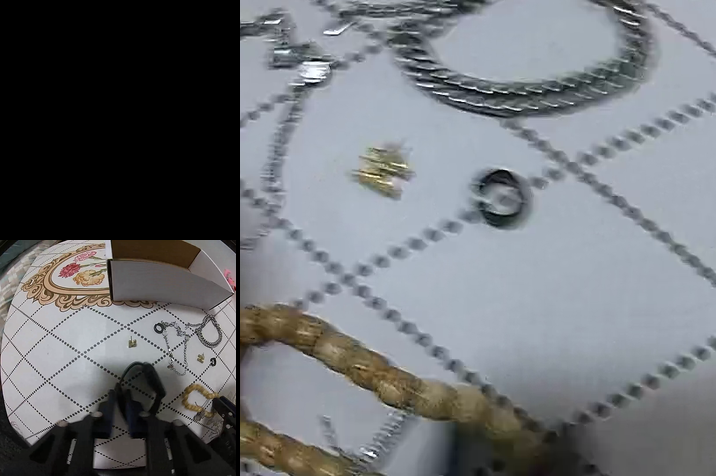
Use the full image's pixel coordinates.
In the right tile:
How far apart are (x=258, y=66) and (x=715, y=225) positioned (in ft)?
0.425

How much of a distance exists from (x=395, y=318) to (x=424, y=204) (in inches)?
1.09

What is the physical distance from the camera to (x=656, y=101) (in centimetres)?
13.2

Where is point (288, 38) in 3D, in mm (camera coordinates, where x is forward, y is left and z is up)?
(142, 54, 58)

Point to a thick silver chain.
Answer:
(530, 38)

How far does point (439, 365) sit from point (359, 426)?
0.078 ft

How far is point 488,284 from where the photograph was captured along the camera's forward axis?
0.407 feet

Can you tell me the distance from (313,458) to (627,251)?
8.9cm

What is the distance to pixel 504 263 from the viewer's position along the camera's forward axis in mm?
125

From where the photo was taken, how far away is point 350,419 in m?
0.119

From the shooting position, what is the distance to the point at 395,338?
0.123m

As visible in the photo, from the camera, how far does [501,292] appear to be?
0.124 m

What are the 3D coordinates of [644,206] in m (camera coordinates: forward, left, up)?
(0.126, -0.040, 0.008)

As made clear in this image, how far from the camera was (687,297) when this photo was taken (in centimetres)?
12.1

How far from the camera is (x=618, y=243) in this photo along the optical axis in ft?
0.409

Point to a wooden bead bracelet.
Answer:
[303, 345]
